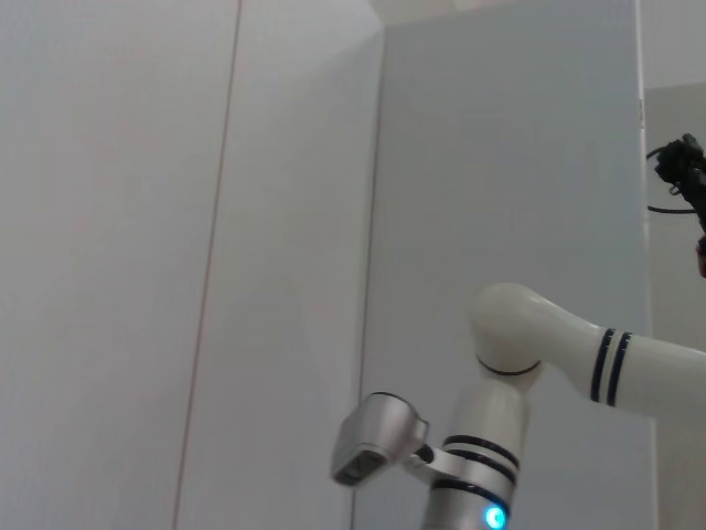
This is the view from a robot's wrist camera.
[request] Let me check the distance from point [352, 309] to point [182, 120].
[A] 195.7 cm
[B] 91.9 cm
[C] 43.2 cm
[reply] C
[request] Work out which of point [419, 95] and point [182, 120] is closer to the camera.
[A] point [182, 120]
[B] point [419, 95]
[reply] A
[request] Looking at this photo, what's the depth of point [352, 309]?
[A] 98.3 cm
[B] 54.7 cm
[C] 176.5 cm
[D] 316.9 cm
[reply] A
[request] Which of the two, point [32, 38] or point [421, 496], is further from the camera?
[A] point [32, 38]
[B] point [421, 496]
[reply] B
[request] camera to point [543, 115] distance pls
[A] 161.3 cm
[B] 59.7 cm
[C] 98.1 cm
[reply] C
[request] What's the camera's distance to point [346, 103]?
[A] 99.0 cm
[B] 40.5 cm
[C] 63.3 cm
[D] 26.0 cm
[reply] A
[request] Measure point [346, 103] to point [419, 95], straight line.
[A] 67.5 cm
[B] 14.9 cm
[C] 143.8 cm
[D] 31.7 cm
[reply] B
